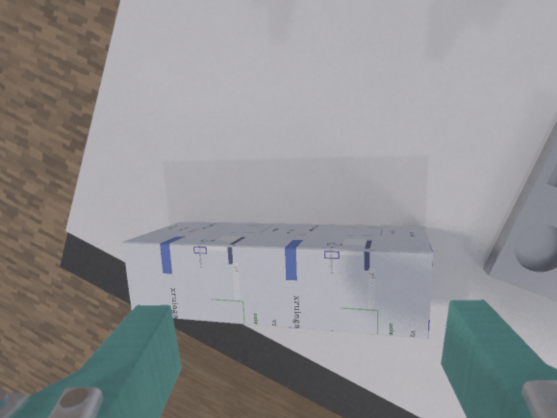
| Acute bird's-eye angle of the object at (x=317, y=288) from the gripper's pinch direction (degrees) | 0 |
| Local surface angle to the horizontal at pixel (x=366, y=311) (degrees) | 0 |
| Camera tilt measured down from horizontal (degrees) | 71 |
